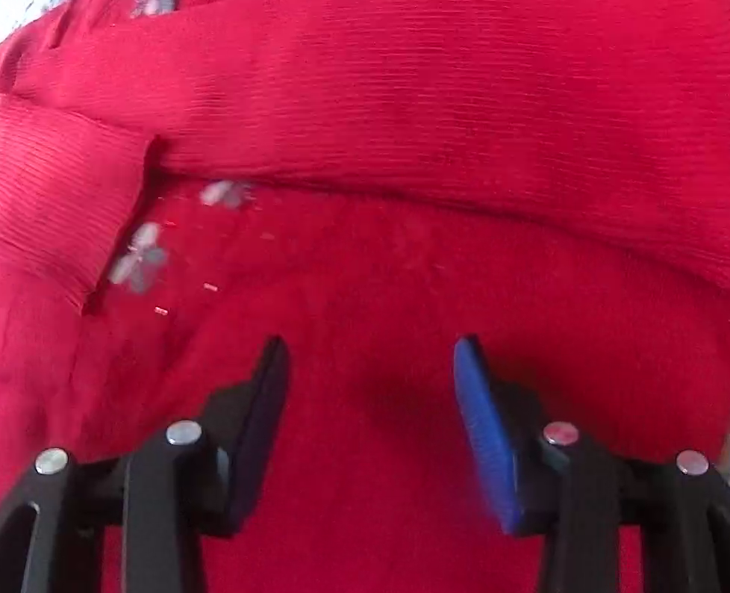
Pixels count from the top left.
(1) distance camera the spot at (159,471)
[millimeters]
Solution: 70 millimeters
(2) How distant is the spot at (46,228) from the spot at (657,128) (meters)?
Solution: 0.30 meters
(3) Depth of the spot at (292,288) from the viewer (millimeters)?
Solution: 173 millimeters
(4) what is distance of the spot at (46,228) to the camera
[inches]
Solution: 8 inches
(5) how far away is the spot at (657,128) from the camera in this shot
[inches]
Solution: 5 inches
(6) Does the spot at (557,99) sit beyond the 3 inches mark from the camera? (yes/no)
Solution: yes
